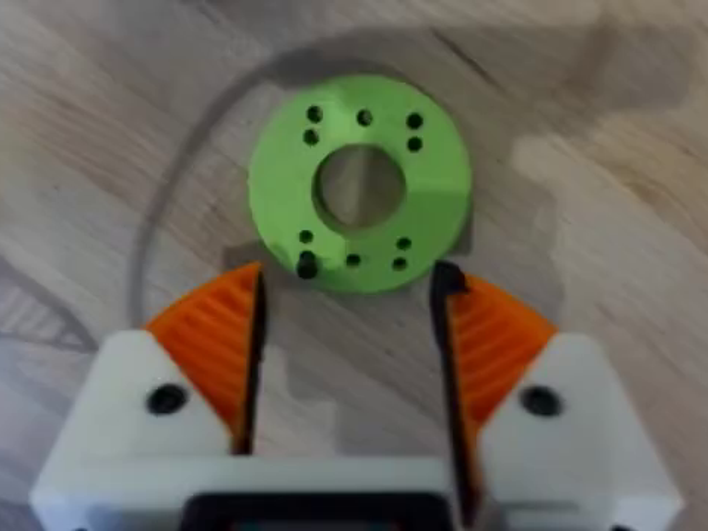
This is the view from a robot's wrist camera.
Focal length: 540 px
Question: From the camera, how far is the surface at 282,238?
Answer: 21.8 centimeters

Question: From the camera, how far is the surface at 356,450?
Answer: 26.9 centimeters

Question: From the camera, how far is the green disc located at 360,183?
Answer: 22.7 centimeters

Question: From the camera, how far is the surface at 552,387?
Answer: 14.8 centimeters

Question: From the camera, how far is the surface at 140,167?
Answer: 22.9 centimeters

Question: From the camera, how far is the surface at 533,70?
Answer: 21.6 centimeters

